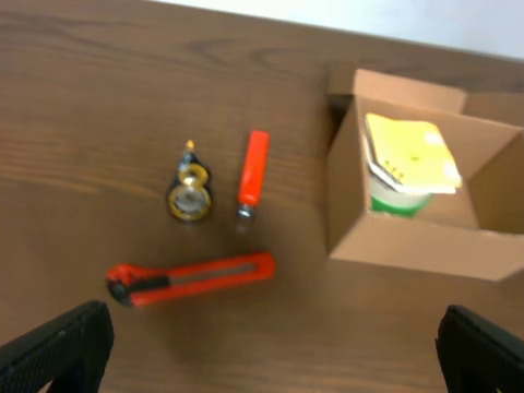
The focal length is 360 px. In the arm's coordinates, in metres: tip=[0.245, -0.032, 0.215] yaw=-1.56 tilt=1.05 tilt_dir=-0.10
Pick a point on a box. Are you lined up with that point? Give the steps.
Box: pixel (507, 214)
Going straight down, the gripper lands at: (221, 392)
Error right in the picture ≈ 0.284 m
Error up in the picture ≈ 0.167 m
Picture right, in the arm's axes = (cos(yaw), sin(yaw)) = (cos(-1.56), sin(-1.56)) = (0.011, -1.000)
Picture up, in the arm's axes = (-sin(yaw), cos(yaw)) = (1.000, 0.011)
Move = error right × picture right + error up × picture up = 0.284 × (0.011, -1.000) + 0.167 × (1.000, 0.011) = (0.170, -0.282) m
Target = tip + move = (0.245, -0.032) + (0.170, -0.282) = (0.415, -0.314) m
Distance to move = √(0.170² + (-0.282)²) = 0.329 m
Lined up (within 0.02 m)? 0.329 ≥ 0.02, so no
